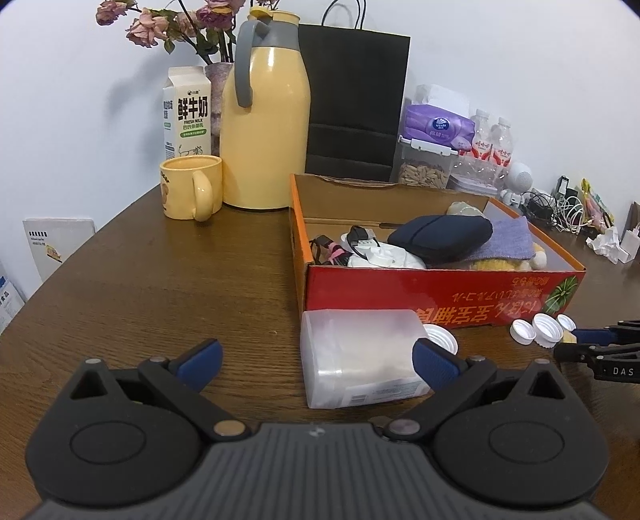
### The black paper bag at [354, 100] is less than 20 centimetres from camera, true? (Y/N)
N

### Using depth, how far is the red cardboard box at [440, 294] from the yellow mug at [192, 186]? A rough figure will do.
33 centimetres

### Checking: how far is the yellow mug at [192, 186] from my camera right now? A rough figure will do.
37 centimetres

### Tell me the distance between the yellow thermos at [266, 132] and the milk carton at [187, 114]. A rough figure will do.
18 centimetres

